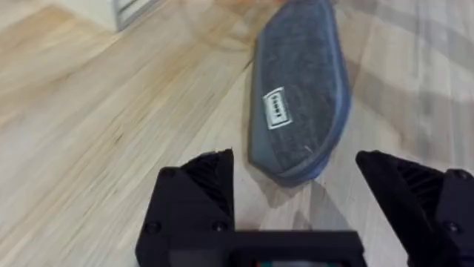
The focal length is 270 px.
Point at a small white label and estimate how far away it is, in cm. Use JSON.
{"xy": [278, 118], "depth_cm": 24.0}
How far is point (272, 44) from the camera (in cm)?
28.3
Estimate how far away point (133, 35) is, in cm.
31.4
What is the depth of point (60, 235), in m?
0.19
